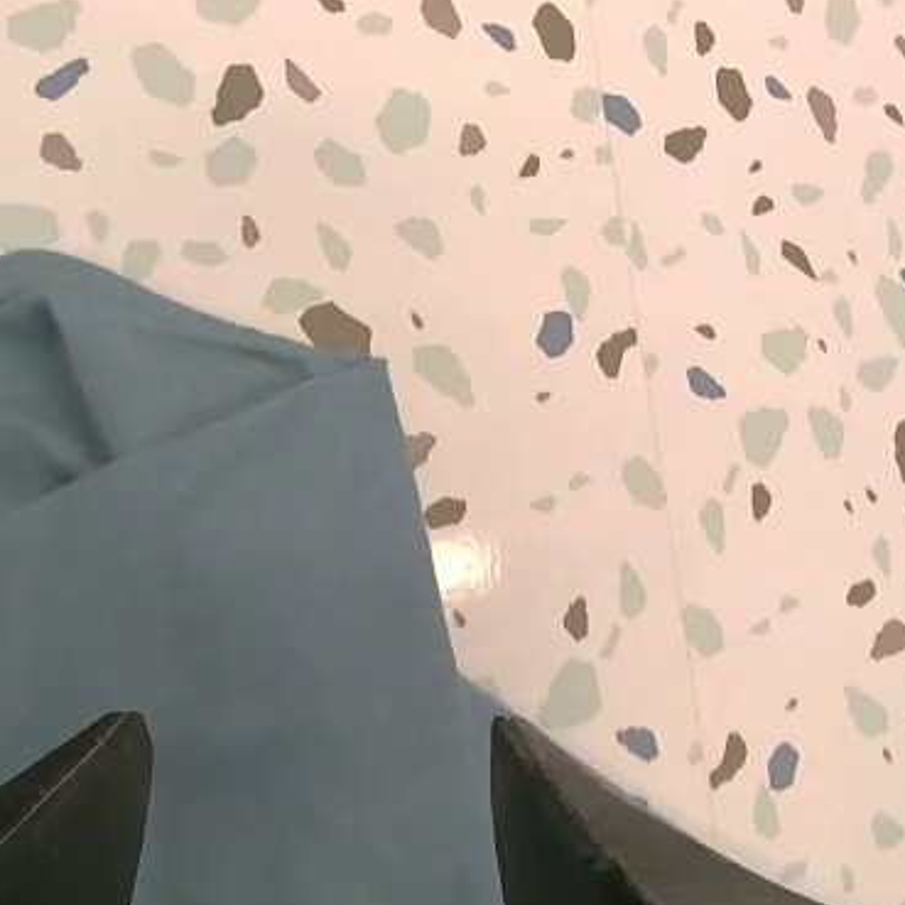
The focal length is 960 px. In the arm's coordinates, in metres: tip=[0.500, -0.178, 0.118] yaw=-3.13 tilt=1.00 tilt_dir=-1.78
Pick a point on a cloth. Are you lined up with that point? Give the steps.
Cloth: pixel (67, 496)
Going straight down, the gripper lands at: (203, 719)
Error right in the image ≈ -0.034 m
Error up in the image ≈ 0.055 m
Image right, in the arm's axes = (cos(yaw), sin(yaw)) = (cos(-3.13), sin(-3.13)) = (-1.000, -0.012)
Image up, in the arm's axes = (-sin(yaw), cos(yaw)) = (0.012, -1.000)
Move = error right × image right + error up × image up = -0.034 × (-1.000, -0.012) + 0.055 × (0.012, -1.000) = (0.035, -0.055) m
Goal = tip + move = (0.500, -0.178) + (0.035, -0.055) = (0.535, -0.233) m
Length of the move = √(0.035² + (-0.055)²) = 0.065 m
Lined up (within 0.02 m)? 0.065 ≥ 0.02, so no
